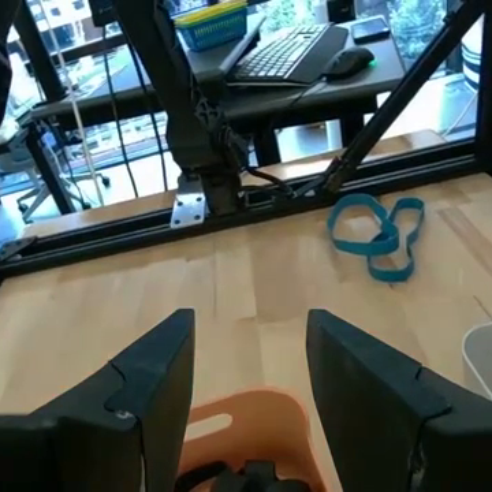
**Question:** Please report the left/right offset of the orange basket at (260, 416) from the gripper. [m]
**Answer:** Estimate: 0.020 m to the right.

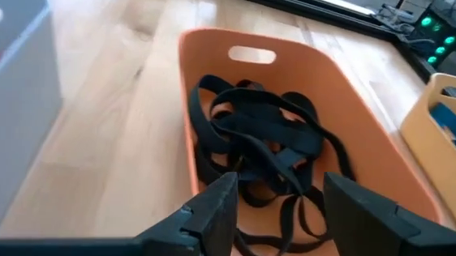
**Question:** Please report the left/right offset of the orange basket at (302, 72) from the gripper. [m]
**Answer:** Estimate: 0.040 m to the right.

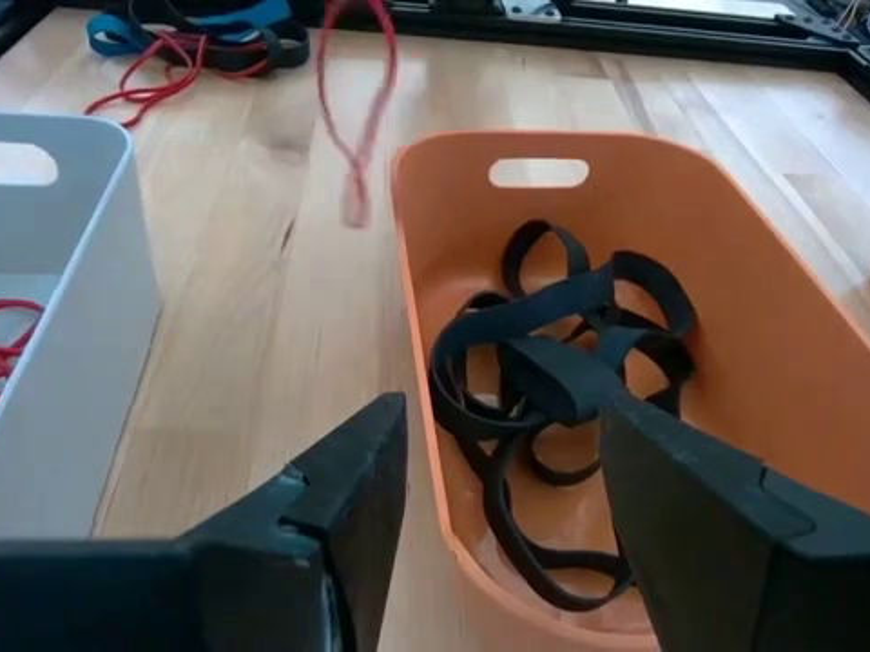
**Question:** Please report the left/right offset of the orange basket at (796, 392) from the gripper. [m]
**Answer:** Estimate: 0.118 m to the right.

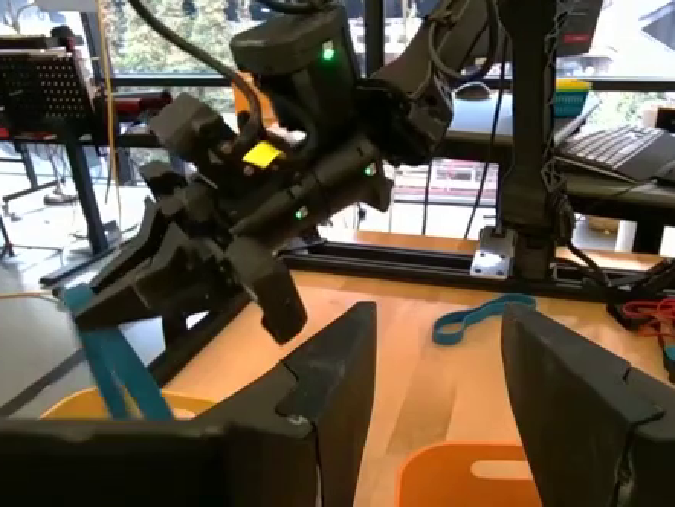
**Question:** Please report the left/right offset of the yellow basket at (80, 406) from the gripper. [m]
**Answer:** Estimate: 0.246 m to the left.

